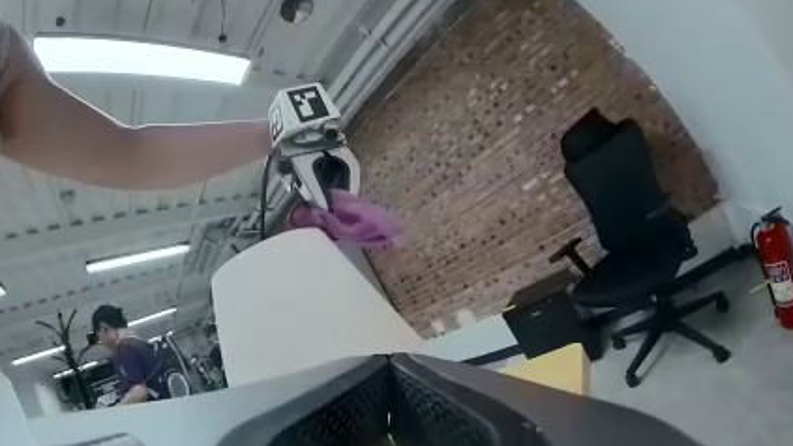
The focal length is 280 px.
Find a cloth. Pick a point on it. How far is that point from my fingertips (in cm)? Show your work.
Where the fingertips would meet: at (373, 348), depth ≈ 10.7 cm
Cloth: at (355, 222), depth ≈ 34.2 cm
Ahead = object depth − fingertip depth = 34.2 − 10.7 = 23.5 cm
Right of the fingertips ≈ -3.7 cm
Down from the fingertips ≈ -4.4 cm
Straight-line distance = √(ahead² + right² + down²) = √(23.5² + (-3.7)² + (-4.4)²) = 24.2 cm
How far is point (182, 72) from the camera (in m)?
1.30
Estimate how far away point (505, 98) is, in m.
1.80
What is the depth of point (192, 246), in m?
3.67
